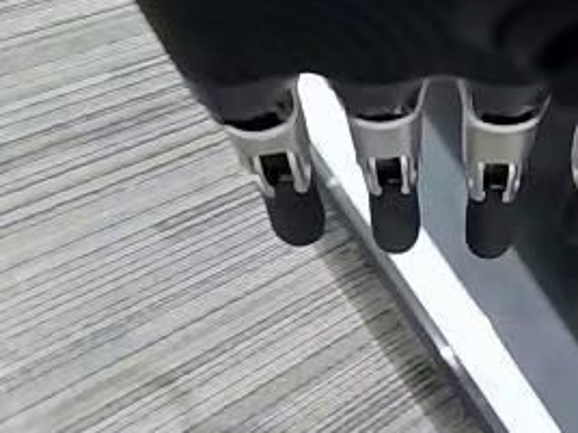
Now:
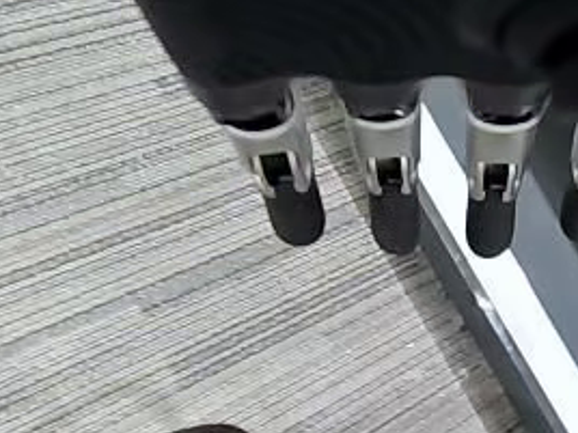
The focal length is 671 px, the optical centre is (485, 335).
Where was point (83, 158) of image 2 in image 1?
[87, 319]
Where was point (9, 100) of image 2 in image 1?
[8, 267]
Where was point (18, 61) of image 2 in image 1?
[14, 225]
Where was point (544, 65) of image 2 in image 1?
on the gripper
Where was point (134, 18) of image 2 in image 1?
[130, 163]
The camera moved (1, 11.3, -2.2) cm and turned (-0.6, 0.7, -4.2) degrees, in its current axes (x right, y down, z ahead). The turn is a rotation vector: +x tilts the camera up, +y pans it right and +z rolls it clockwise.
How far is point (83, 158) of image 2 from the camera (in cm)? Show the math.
In image 1: (87, 319)
Lens distortion: small
With the camera's turn undone = (87, 319) rotated by (0.6, -0.7, 4.2) degrees = (78, 282)
Disparity in y = 282 - 158 = 124 px
Pixels from centre = 282 - 335 = -53 px
Depth = (focal length * move down - pixels from centre * move ahead) / disparity = (671 * 11.3 - (-53) * (-2.2)) / 124 = (7582.3 - 116.6) / 124 = 7465.7 / 124 = 60.2 cm
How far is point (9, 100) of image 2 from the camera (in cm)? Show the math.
In image 1: (8, 267)
Lens distortion: small
With the camera's turn undone = (8, 267) rotated by (0.6, -0.7, 4.2) degrees = (1, 224)
Disparity in y = 224 - 100 = 124 px
Pixels from centre = 224 - 335 = -111 px
Depth = (focal length * move down - pixels from centre * move ahead) / disparity = (671 * 11.3 - (-111) * (-2.2)) / 124 = (7582.3 - 244.2) / 124 = 7338.1 / 124 = 59.2 cm
